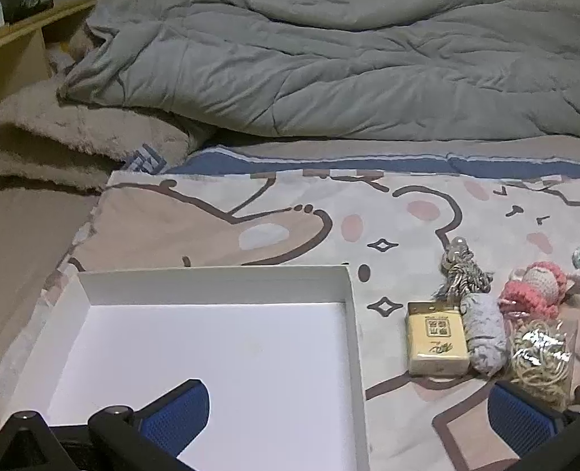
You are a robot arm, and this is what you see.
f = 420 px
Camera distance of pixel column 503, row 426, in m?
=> 0.107 m
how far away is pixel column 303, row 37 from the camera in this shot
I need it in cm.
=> 87.4 cm
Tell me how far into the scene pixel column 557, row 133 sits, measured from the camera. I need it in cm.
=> 76.6 cm
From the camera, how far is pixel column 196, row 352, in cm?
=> 40.6 cm
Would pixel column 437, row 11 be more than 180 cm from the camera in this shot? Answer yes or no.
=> no
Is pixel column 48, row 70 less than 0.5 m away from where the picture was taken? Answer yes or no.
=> no
